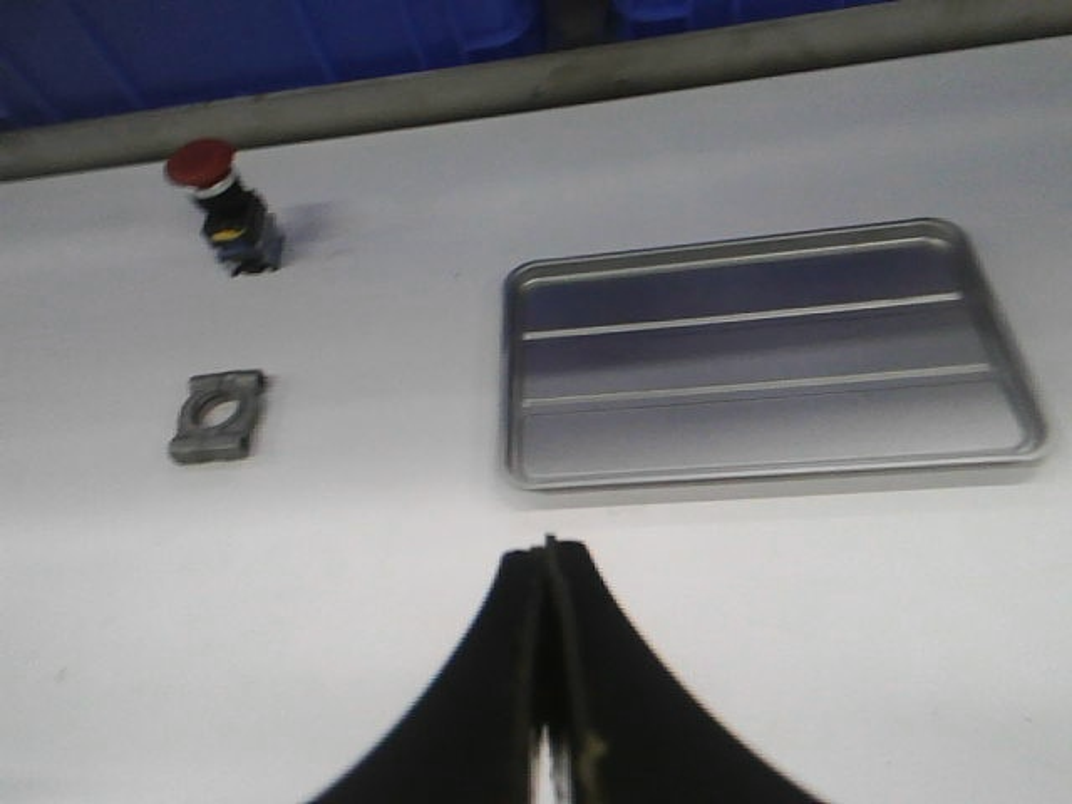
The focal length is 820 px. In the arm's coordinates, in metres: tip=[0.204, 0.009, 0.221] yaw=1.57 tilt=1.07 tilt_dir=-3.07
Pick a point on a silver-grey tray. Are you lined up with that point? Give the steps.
Silver-grey tray: at (834, 350)
Spot straight below the gripper: below the picture
Offset right in the picture: about 0.113 m
Offset up in the picture: about 0.214 m
Picture right, in the arm's axes = (cos(yaw), sin(yaw)) = (cos(1.57), sin(1.57)) = (0.001, 1.000)
Picture up, in the arm's axes = (-sin(yaw), cos(yaw)) = (-1.000, 0.001)
Move = offset right * picture right + offset up * picture up = 0.113 * (0.001, 1.000) + 0.214 * (-1.000, 0.001) = (-0.214, 0.113) m
Goal = tip + move = (0.204, 0.009) + (-0.214, 0.113) = (-0.010, 0.122) m
Length of the move = sqrt((-0.214)^2 + 0.113^2) = 0.242 m
Lined up (within 0.02 m)? 0.242 >= 0.02, so no
